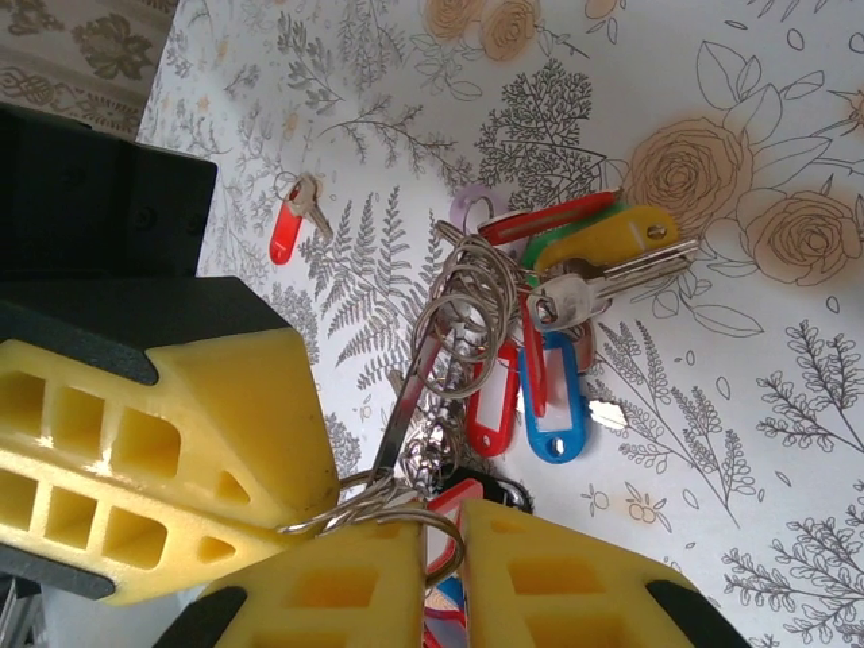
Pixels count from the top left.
### Which is farther from the fingertips of the gripper in this image, the silver key at x=571, y=297 or the yellow tag?
The yellow tag.

### With the gripper not moving, is it right or left that the red-tagged key at x=508, y=228 must go in the image to align with it?
Left.

### As seen in this image, should the gripper go up or down to move away from the red-tagged key at x=508, y=228?
Down.

